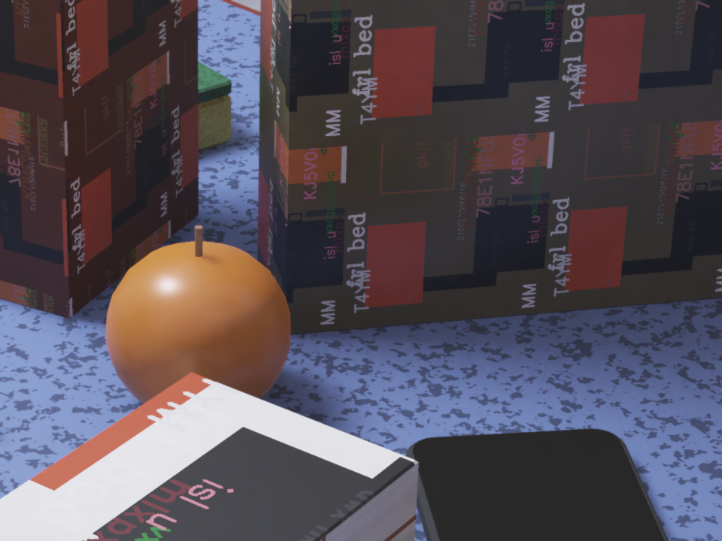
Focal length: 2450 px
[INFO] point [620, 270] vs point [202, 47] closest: point [620, 270]
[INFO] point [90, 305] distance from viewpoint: 86.8 cm
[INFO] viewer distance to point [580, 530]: 73.9 cm
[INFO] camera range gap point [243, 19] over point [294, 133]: 28.5 cm
